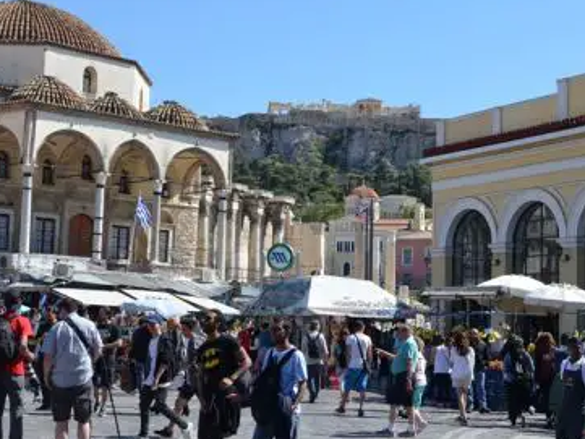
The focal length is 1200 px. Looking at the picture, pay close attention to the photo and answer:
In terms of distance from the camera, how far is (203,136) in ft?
159

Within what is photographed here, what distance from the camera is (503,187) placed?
1313 inches

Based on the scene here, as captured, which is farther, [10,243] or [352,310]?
[10,243]

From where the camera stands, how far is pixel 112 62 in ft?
164

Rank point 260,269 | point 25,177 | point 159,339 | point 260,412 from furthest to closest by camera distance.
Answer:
point 260,269 > point 25,177 > point 159,339 > point 260,412

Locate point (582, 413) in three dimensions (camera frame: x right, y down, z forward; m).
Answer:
(3.09, 2.07, 12.95)

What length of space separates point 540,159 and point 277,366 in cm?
2306

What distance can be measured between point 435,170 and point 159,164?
14117mm

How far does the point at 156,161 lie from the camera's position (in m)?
46.6

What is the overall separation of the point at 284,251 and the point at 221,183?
14.2 meters

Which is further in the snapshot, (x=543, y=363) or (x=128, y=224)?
(x=128, y=224)

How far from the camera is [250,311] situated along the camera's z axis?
25.4 m

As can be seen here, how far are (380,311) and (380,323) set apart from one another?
11.0 meters

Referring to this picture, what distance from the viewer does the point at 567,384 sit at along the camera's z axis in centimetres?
1339

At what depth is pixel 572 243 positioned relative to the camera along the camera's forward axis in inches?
1210

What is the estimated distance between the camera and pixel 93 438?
559 inches

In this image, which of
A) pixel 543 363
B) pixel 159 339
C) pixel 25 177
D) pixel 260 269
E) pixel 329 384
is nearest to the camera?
pixel 159 339

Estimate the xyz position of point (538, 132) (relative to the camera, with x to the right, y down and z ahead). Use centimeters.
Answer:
(647, -230, 3162)

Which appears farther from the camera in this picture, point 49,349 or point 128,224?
point 128,224

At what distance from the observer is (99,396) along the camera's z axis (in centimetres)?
1787

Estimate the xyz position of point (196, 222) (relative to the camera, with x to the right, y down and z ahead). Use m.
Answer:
(-4.18, 0.14, 52.24)

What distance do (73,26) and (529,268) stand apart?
83.6ft

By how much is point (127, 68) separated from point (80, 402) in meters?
40.8
